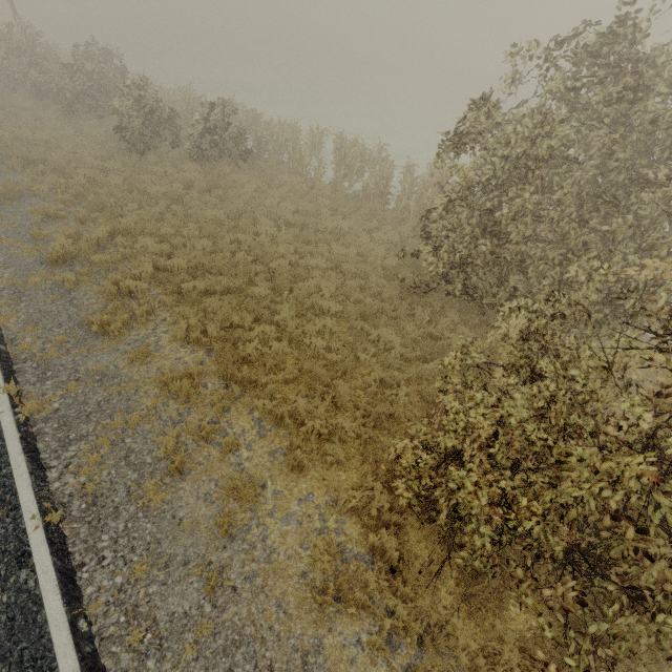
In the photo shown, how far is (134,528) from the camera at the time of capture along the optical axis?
5059mm

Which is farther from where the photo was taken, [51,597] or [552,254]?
[552,254]

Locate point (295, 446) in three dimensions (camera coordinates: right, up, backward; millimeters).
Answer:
(-746, -2044, -6199)

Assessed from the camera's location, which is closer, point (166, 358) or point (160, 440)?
point (160, 440)

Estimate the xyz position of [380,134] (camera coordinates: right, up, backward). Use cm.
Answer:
(355, 1601, -2675)

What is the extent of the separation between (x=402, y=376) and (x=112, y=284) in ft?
25.8

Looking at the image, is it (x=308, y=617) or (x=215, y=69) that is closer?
(x=308, y=617)

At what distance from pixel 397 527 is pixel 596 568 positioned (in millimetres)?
2509

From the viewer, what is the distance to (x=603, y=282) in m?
7.09

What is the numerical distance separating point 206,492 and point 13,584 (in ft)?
7.96

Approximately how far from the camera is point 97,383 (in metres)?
6.80

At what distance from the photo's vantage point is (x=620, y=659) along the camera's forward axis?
4504 mm

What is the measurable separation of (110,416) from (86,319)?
8.89 feet

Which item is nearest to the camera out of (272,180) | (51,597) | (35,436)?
(51,597)

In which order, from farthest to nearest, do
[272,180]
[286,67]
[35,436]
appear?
[286,67] → [272,180] → [35,436]

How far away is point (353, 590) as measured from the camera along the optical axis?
4820 millimetres

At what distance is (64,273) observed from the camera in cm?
852

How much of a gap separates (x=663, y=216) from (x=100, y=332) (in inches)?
478
